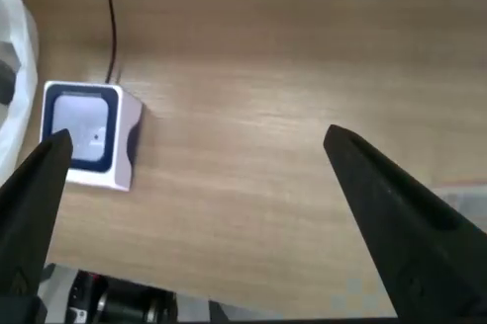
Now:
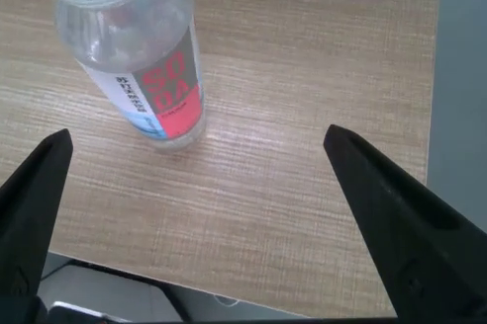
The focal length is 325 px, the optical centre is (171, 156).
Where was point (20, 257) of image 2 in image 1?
on the gripper
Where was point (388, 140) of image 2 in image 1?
out of view
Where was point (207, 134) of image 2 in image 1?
hidden
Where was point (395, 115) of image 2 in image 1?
out of view
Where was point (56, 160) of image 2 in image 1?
on the gripper
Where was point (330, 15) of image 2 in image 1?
out of view
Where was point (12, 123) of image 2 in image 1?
[258, 210]
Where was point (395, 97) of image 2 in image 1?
out of view
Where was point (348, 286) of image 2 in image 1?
out of view
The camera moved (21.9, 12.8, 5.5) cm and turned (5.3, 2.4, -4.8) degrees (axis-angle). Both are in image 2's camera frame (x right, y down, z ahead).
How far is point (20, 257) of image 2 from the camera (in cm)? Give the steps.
In image 1: it moves with the camera, so can't triangulate
Estimated depth ≈ 7.8 cm
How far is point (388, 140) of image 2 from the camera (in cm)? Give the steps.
In image 1: out of view, so can't triangulate
Estimated depth ≈ 25.3 cm
